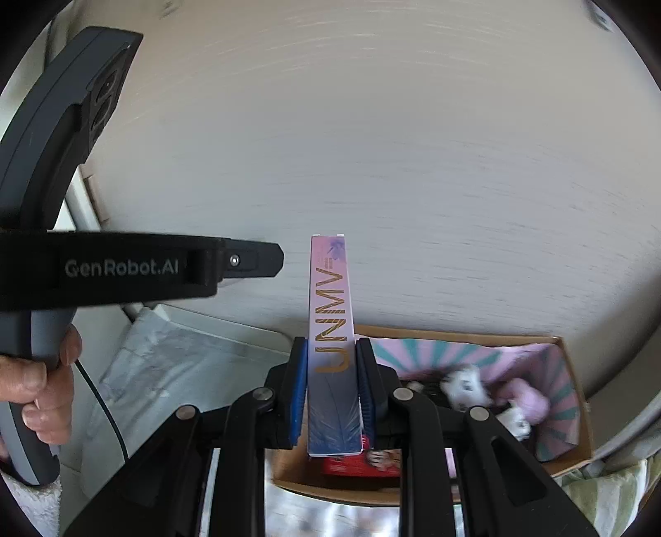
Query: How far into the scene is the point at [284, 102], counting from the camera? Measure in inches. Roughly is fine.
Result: 5 inches.
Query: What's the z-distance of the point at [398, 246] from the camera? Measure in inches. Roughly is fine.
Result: 7 inches.
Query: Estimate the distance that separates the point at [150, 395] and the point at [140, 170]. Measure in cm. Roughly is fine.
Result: 30 centimeters.
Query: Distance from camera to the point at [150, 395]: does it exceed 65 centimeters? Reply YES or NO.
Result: NO.
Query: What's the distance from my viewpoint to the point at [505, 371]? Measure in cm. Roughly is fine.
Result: 22 centimeters.
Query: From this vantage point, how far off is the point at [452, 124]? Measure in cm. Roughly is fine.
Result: 11 centimeters.
